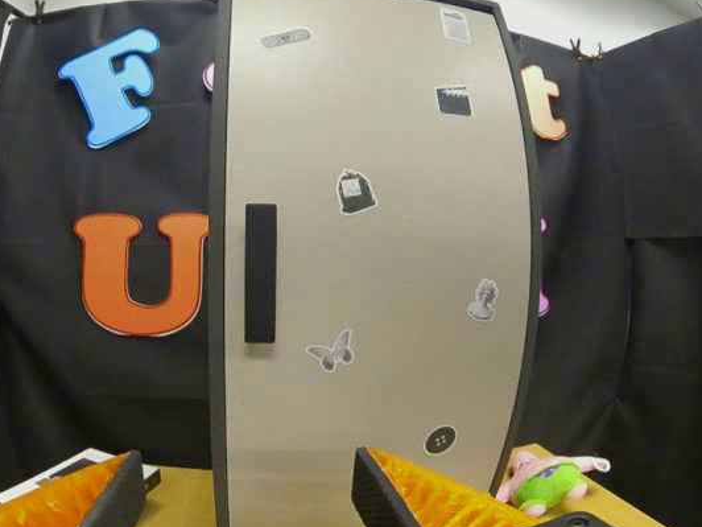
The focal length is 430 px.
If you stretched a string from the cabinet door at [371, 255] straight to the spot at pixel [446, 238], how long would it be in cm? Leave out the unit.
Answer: 9.0
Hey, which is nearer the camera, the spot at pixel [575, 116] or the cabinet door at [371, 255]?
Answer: cabinet door at [371, 255]
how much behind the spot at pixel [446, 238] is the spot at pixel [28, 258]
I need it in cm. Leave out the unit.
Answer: 26.6
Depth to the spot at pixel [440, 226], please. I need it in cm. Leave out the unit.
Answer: 45.3
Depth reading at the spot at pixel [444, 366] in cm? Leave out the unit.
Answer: 45.9
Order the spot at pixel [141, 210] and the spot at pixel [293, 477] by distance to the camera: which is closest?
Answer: spot at pixel [293, 477]
